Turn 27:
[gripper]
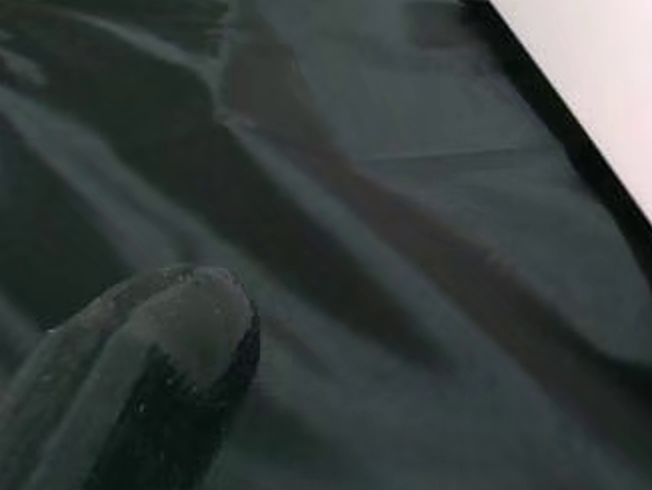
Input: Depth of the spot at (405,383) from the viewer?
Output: Approx. 21.3 centimeters
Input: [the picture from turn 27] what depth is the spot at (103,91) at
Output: Approx. 38.2 centimeters
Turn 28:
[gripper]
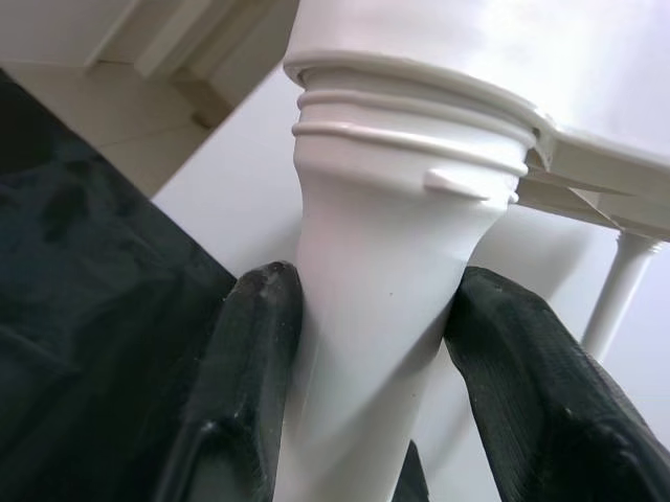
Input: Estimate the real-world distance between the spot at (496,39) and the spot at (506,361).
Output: Approx. 4.9 centimeters
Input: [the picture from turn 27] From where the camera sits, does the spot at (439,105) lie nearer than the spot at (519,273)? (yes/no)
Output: No
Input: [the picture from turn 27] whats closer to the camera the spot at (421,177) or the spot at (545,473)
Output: The spot at (545,473)
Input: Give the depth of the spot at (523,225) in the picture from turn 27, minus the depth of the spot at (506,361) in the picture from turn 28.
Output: 21.9 centimeters
